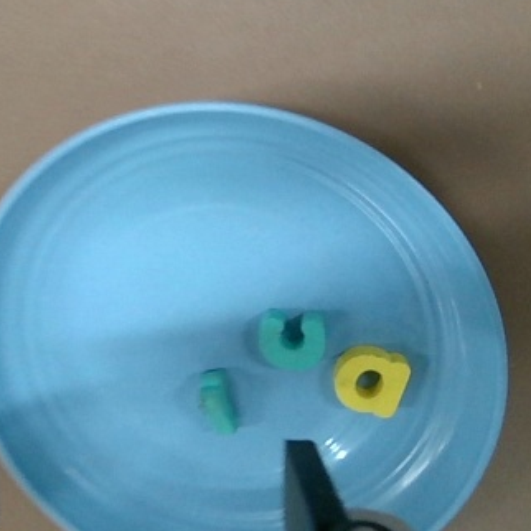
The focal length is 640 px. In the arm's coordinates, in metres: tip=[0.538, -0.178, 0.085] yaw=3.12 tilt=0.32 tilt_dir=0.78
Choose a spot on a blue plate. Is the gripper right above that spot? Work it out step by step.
Blue plate: pixel (140, 249)
Going straight down, the gripper lands at: (202, 315)
Offset right in the image ~ -0.024 m
Offset up in the image ~ 0.024 m
Image right, in the arm's axes = (cos(yaw), sin(yaw)) = (cos(3.12), sin(3.12)) = (-1.000, 0.022)
Image up, in the arm's axes = (-sin(yaw), cos(yaw)) = (-0.022, -1.000)
Move = offset right * image right + offset up * image up = -0.024 * (-1.000, 0.022) + 0.024 * (-0.022, -1.000) = (0.023, -0.025) m
Goal = tip + move = (0.538, -0.178) + (0.023, -0.025) = (0.561, -0.203) m
Length of the move = sqrt(0.023**2 + (-0.025)**2) = 0.034 m
Lined up (within 0.02 m)? 0.034 >= 0.02, so no
